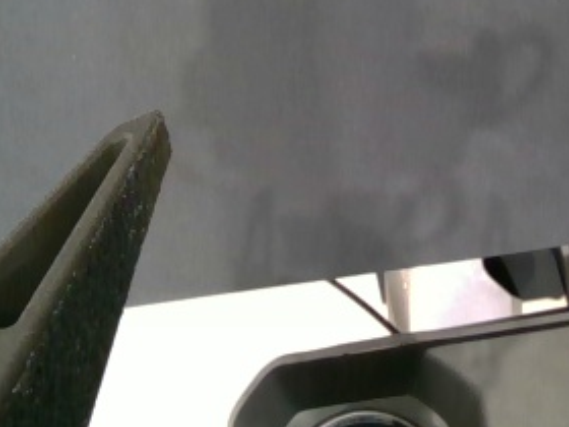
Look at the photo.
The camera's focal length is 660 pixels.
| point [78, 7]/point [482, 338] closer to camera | point [78, 7] |
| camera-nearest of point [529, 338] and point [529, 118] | point [529, 118] |
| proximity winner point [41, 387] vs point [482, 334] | point [41, 387] |
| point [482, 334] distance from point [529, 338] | 2.7 centimetres |
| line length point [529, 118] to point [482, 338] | 15.4 centimetres |
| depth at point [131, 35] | 26.8 centimetres |
